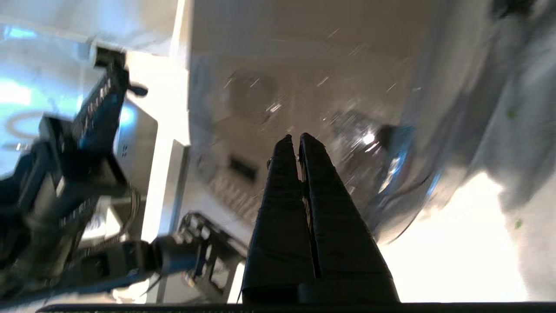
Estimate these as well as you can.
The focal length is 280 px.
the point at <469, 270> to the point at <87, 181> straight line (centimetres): 37
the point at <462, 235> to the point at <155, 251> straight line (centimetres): 53
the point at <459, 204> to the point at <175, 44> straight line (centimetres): 65
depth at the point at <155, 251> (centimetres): 56
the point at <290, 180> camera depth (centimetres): 10
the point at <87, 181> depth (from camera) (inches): 10
